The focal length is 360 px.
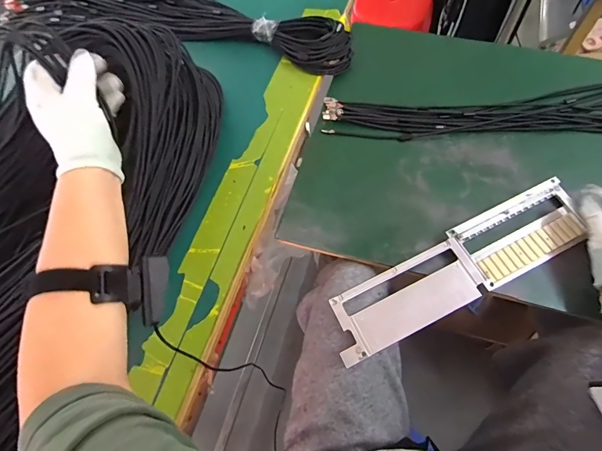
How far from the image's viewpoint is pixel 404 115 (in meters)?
0.617

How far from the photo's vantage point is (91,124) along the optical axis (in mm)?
364

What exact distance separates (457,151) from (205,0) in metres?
0.582

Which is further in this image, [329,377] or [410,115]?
[410,115]

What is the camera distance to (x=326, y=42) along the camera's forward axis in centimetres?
64.4

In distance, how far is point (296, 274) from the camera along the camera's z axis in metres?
1.330

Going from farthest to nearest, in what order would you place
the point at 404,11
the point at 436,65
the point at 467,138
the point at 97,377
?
the point at 404,11
the point at 436,65
the point at 467,138
the point at 97,377

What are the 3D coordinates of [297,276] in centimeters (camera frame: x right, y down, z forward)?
(-1.1, 18.7, 133.0)

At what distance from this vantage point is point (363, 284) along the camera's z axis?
496 mm

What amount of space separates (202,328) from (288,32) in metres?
0.532

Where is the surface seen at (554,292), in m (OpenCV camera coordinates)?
(0.349, 0.091, 0.478)

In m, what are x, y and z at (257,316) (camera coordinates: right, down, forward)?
(-0.138, 0.293, 1.180)

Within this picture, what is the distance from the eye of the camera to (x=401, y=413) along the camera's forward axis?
0.524 m

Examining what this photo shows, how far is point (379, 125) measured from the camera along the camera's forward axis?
61.3 cm

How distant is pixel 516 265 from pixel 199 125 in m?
0.505

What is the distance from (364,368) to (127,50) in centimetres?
50.4

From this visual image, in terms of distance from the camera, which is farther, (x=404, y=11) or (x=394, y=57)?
(x=404, y=11)

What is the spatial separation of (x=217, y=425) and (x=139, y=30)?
107.0cm

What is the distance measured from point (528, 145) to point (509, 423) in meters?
0.436

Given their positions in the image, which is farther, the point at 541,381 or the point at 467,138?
the point at 467,138

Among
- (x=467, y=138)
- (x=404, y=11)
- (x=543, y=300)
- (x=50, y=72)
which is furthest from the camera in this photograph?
(x=404, y=11)

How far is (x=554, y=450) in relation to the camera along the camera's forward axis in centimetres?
44.1

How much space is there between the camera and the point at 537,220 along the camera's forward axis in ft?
1.688
